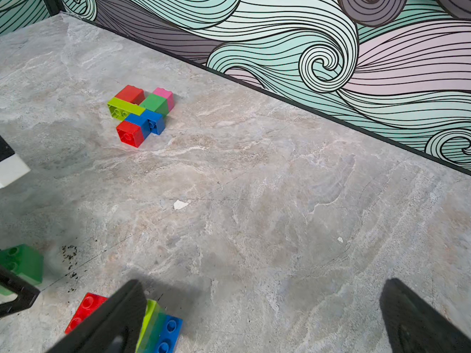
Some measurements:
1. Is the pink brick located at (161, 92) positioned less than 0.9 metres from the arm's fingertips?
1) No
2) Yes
2
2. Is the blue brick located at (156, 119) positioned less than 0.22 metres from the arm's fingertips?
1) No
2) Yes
1
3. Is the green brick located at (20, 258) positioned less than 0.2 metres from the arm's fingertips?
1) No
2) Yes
1
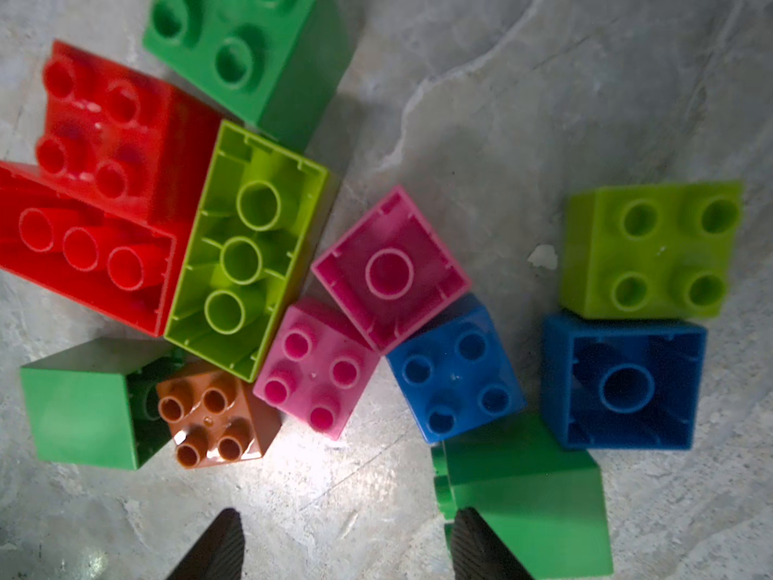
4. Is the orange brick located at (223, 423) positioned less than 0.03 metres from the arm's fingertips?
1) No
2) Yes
1
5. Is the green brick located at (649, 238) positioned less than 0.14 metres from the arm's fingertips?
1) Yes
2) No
1
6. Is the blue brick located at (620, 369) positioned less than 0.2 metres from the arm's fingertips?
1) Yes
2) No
1
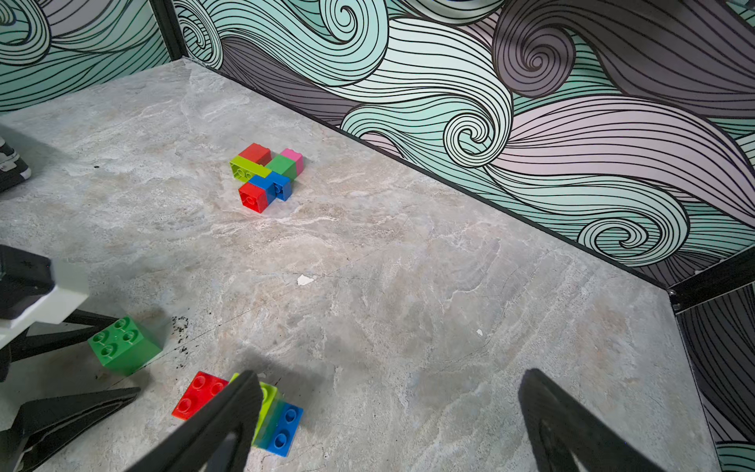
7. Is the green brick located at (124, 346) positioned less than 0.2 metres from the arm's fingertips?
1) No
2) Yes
1
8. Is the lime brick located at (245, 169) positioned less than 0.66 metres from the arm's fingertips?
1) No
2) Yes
2
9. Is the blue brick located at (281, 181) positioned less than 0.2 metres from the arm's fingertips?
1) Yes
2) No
2
